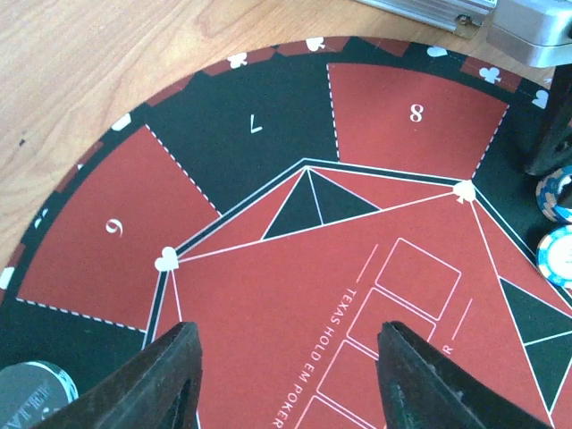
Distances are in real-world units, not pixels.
how far between the spot at pixel (208, 160) and the spot at pixel (260, 52)
Answer:
93 millimeters
Compute the depth of the spot at pixel (214, 389) in camera coordinates.
Answer:
211 millimeters
What is the distance between the camera and the spot at pixel (388, 95)?
Answer:
253 millimeters
Along the viewing direction, how far away is the spot at pixel (134, 93)?
Answer:
258 millimeters
